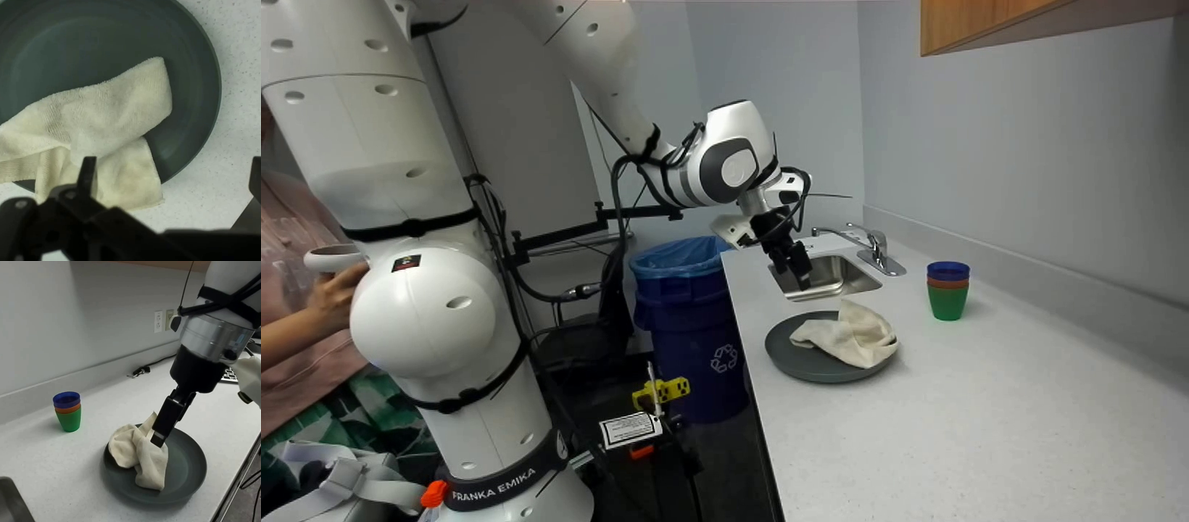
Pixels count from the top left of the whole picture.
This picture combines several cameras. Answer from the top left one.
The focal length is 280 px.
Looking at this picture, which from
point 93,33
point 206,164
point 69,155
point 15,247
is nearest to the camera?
point 15,247

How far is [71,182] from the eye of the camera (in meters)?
0.313

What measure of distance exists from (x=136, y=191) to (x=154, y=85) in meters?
0.123

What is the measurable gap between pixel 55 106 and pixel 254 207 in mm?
354

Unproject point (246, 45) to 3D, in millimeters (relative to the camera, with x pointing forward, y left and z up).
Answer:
(295, -117, 86)

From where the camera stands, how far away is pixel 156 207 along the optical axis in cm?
43.0

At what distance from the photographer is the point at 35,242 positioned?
0.109m

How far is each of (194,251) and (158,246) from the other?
0.59 inches

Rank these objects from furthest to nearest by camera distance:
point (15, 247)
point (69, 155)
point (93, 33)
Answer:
point (69, 155) > point (93, 33) > point (15, 247)

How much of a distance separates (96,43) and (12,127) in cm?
11.7

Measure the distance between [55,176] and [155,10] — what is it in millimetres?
198

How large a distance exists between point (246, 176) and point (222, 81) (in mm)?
166

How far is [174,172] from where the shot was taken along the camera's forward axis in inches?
13.41

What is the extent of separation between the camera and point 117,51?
0.909 feet

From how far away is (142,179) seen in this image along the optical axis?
0.322 m

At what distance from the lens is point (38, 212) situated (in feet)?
0.355

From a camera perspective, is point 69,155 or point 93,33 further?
point 69,155

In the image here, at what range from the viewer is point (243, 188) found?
0.427 meters

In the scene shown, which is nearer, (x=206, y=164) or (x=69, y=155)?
(x=69, y=155)

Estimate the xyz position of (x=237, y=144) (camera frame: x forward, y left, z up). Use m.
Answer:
(0.375, -0.137, -0.018)

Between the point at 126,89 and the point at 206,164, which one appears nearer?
the point at 126,89

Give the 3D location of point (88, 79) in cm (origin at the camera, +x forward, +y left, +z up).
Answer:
(29.0, 4.3, 5.3)

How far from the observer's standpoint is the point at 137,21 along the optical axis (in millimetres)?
261
